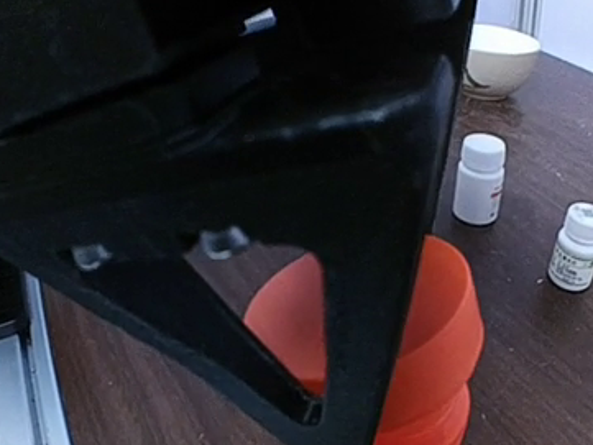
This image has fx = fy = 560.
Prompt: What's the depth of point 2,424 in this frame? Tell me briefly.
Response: About 25.0 centimetres from the camera.

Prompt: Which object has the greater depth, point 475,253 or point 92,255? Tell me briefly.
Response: Point 475,253 sits farther back.

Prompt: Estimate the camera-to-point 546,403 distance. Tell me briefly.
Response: Estimated at 25.3 centimetres.

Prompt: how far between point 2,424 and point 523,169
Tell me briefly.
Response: Roughly 42.7 centimetres.

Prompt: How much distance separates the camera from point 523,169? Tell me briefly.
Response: Somewhere near 44.9 centimetres.

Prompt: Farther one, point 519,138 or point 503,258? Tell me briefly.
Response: I think point 519,138.

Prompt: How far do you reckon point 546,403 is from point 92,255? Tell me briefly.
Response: About 25.4 centimetres.

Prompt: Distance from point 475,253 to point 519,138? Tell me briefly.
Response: Straight line: 19.9 centimetres.

